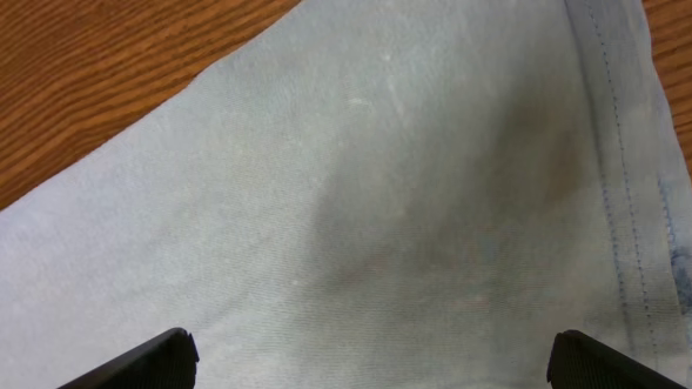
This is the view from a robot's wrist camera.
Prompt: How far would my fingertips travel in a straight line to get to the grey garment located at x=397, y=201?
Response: About 0.064 m

